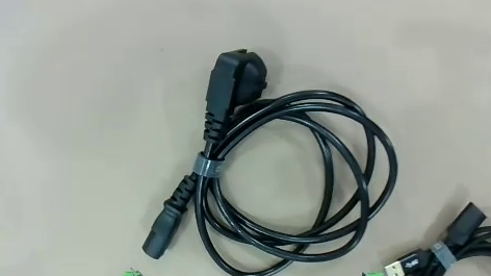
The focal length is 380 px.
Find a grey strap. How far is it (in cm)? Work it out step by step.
Pixel: (207, 168)
Opposite edges: (194, 162), (221, 171)
Size in pixels = sqrt((221 - 194)^2 + (171 - 162)^2) = 28 px
Physical size: about 1.9 cm
Distance = focal length * physical size / size in pixels = 380 * 1.9 / 28 = 25.8 cm
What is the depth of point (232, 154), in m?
0.272
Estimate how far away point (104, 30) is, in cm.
26.7
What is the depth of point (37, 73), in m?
0.277
